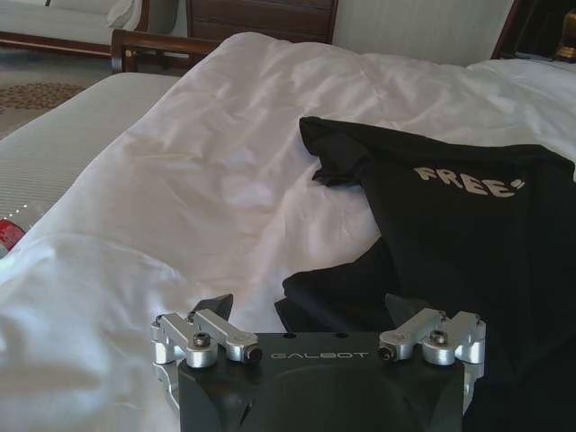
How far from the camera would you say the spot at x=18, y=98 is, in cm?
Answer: The camera sees the spot at x=18, y=98 at a depth of 228.8 cm.
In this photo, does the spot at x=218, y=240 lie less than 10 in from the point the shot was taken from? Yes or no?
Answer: No.
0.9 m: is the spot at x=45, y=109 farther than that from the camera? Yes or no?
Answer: Yes.
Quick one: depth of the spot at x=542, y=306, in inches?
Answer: Seen from the camera, the spot at x=542, y=306 lies at a depth of 13.7 in.
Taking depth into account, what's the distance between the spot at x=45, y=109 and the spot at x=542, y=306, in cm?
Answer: As the crow flies, the spot at x=45, y=109 to the spot at x=542, y=306 is 267.2 cm.
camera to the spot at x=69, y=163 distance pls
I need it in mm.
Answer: From the viewpoint of this photo, the spot at x=69, y=163 is 825 mm away.
